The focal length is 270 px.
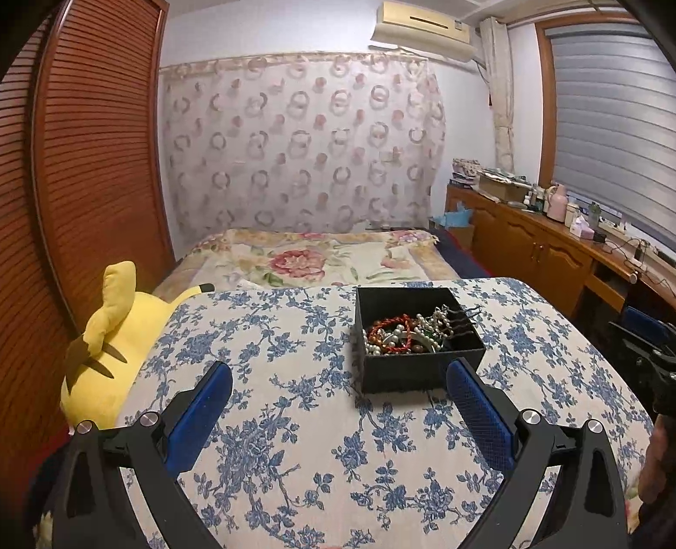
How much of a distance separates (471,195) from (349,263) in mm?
1340

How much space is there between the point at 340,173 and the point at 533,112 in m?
1.717

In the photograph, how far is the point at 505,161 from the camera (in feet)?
5.716

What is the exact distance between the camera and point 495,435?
0.195 ft

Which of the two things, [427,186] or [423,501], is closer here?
[423,501]

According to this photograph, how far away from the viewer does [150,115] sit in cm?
82.3

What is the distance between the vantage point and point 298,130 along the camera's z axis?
6.012 feet

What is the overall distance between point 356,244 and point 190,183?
1.501m

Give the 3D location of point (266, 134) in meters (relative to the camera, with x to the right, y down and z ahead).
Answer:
(-0.548, -1.081, 1.807)

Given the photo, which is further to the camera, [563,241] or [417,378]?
[563,241]

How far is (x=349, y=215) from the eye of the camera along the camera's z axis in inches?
86.91

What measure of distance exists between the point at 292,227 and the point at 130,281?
1.755 meters

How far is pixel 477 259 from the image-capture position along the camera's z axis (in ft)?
6.092

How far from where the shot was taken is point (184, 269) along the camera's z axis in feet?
3.448

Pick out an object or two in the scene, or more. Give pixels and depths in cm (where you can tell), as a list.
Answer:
- black open box (421, 369): 24.2 cm
- floral cover (323, 261): 122.1 cm
- yellow plush toy (106, 339)
- blue-flowered tablecloth (297, 426): 22.2 cm
- wooden sideboard (549, 248): 115.4 cm

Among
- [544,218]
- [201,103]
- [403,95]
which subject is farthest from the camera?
[403,95]

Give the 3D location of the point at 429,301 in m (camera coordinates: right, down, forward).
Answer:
(0.125, 0.036, 0.349)

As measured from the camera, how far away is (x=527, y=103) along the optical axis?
55.28 inches
